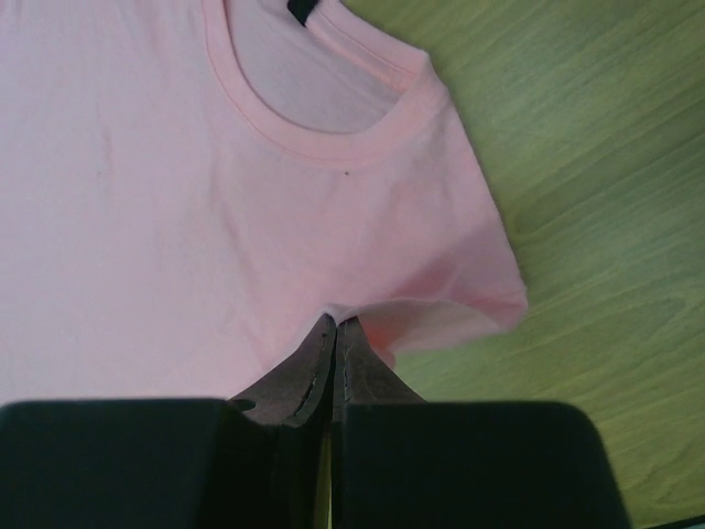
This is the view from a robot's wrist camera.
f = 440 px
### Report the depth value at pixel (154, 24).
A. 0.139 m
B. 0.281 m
B

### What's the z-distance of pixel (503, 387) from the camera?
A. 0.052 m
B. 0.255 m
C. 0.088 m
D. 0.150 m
B

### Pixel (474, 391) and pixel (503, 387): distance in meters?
0.018 m.

